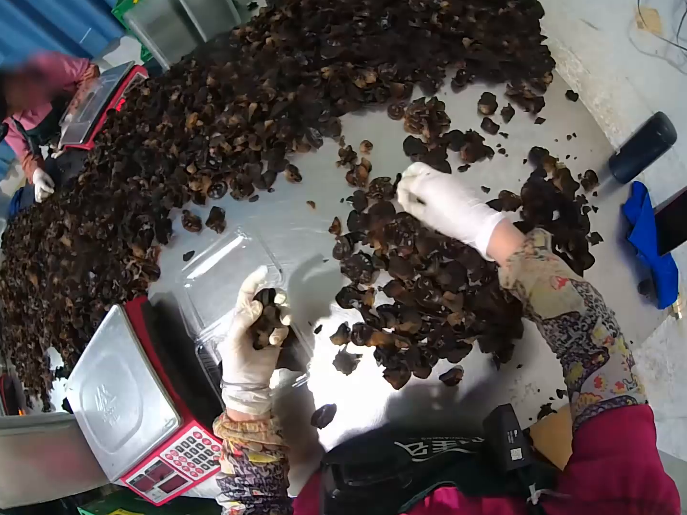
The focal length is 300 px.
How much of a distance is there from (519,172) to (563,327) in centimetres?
28.5

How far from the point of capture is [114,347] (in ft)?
1.126

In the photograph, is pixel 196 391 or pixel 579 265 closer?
pixel 579 265

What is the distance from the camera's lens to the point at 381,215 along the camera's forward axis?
1.399 ft

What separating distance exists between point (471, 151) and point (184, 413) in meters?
0.585

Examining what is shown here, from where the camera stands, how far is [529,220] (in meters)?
0.386

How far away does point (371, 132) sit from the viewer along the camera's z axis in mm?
475

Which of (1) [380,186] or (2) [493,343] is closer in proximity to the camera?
(2) [493,343]

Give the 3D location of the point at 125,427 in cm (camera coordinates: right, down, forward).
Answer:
(-34.5, 27.2, 31.3)

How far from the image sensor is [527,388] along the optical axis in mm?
340

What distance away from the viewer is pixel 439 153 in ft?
1.422

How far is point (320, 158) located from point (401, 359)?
343 millimetres

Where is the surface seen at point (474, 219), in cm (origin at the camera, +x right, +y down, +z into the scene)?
(13.9, -4.0, 28.8)

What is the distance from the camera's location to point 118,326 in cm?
35.2

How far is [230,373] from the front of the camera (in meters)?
0.300

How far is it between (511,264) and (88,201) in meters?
0.788

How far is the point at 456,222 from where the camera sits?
30.1 centimetres

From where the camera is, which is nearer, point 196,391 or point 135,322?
point 135,322

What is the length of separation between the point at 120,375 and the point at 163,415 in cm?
10.5

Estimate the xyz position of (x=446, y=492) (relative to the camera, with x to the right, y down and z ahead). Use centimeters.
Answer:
(9.7, 21.2, 19.1)

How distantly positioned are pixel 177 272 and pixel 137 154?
0.960 ft
